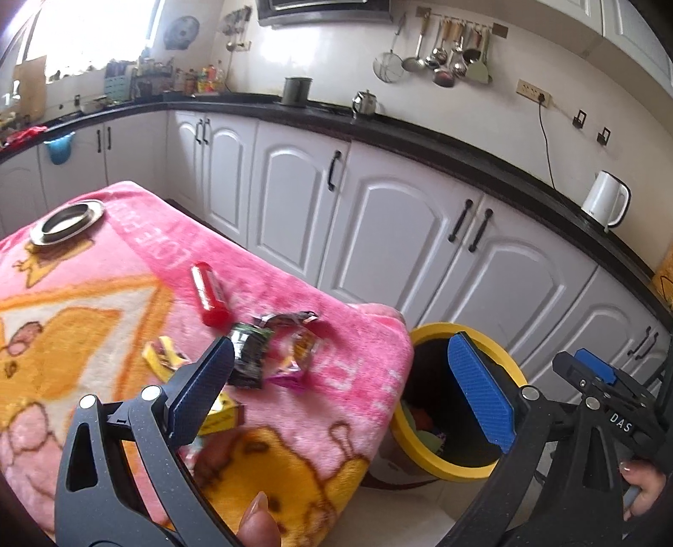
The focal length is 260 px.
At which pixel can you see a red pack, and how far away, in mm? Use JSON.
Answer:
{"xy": [209, 294], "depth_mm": 269}

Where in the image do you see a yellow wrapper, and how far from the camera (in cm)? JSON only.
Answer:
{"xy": [161, 356], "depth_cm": 19.0}

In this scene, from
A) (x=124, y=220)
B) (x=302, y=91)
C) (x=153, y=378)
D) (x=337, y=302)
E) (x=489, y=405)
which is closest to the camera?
(x=489, y=405)

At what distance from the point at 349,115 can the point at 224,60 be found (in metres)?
1.32

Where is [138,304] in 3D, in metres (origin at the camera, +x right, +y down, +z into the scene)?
(-0.241, 0.040, 0.252)

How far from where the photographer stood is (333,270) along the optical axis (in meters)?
0.93

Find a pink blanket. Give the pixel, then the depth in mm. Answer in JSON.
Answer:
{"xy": [338, 311], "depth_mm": 328}

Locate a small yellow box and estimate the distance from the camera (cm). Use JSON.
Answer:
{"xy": [221, 415], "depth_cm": 15.9}

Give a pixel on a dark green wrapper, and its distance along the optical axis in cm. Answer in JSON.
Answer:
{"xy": [249, 354], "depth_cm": 23.3}

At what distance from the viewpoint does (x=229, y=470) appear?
0.15 m

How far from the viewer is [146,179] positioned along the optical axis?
47.15 inches

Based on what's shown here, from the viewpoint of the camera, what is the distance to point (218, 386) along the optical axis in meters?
0.09

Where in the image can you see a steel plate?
[68, 220]

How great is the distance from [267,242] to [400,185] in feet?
2.01

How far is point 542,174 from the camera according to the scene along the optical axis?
0.80m

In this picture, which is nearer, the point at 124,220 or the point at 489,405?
the point at 489,405

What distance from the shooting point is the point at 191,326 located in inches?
10.05

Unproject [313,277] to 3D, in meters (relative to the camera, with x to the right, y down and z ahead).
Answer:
(-0.086, 0.014, 0.994)

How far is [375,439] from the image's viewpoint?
0.677ft

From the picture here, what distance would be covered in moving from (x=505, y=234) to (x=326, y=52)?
1290 mm

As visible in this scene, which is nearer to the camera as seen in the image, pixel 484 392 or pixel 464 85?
pixel 484 392

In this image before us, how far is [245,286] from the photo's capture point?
32.8 cm

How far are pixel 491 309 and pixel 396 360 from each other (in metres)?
0.54
